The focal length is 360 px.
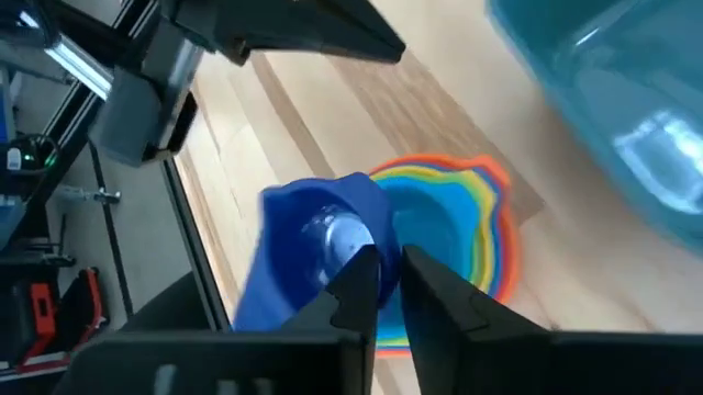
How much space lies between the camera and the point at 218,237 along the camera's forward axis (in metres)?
0.290

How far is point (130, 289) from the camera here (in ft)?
5.343

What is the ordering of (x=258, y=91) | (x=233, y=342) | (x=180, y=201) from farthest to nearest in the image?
1. (x=180, y=201)
2. (x=258, y=91)
3. (x=233, y=342)

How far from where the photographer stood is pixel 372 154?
223 mm

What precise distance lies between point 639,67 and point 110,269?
211.9 centimetres

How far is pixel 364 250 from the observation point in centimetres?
9.8

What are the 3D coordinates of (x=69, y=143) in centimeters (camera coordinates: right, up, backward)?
(-36.4, 7.2, -44.9)

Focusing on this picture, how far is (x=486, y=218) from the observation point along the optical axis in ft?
0.400

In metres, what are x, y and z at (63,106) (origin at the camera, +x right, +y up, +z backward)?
(-0.360, 0.114, -0.434)

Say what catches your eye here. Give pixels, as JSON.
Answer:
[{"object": "blue measuring cup", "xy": [313, 247]}]

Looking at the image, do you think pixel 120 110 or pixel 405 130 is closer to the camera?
pixel 120 110

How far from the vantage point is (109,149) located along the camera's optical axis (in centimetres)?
14.6

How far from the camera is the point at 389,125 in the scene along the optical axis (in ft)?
0.719

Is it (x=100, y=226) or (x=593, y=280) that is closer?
(x=593, y=280)

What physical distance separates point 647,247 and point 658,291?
0.058ft

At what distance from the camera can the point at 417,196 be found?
133 mm

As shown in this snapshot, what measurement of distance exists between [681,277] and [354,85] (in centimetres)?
19.5

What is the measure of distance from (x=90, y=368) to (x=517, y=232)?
174 millimetres
